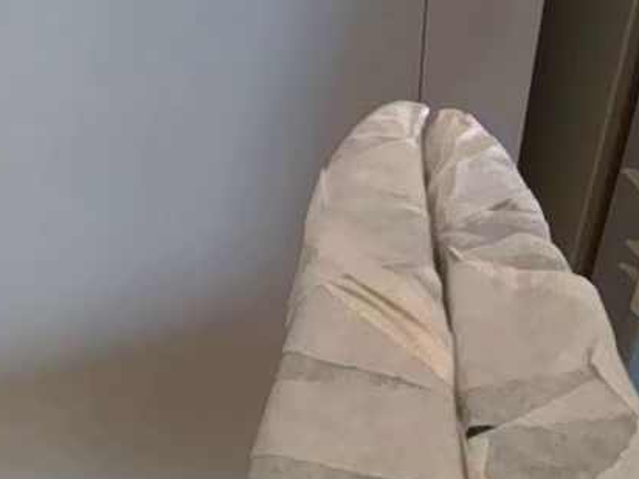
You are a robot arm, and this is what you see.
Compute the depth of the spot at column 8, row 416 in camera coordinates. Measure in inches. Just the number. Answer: 19.5
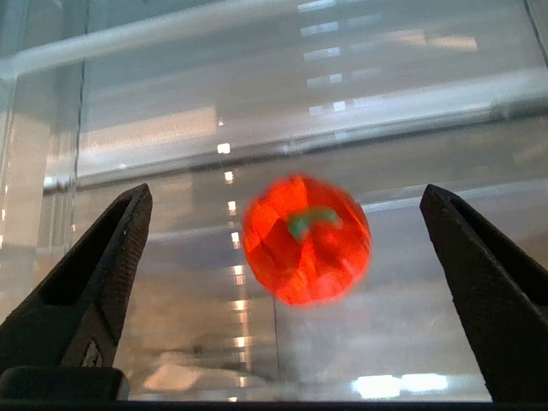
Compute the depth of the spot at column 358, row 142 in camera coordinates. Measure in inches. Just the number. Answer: 12.7
